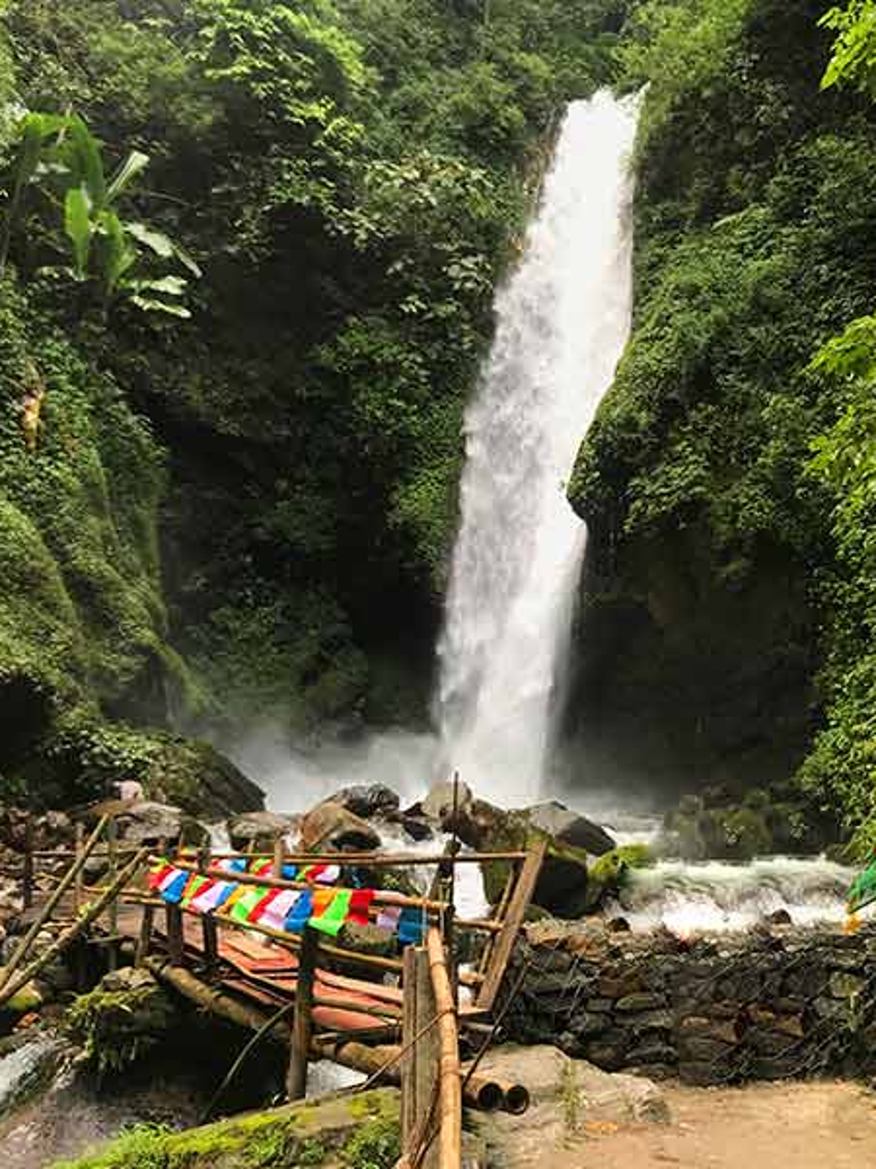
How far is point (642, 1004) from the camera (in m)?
7.180
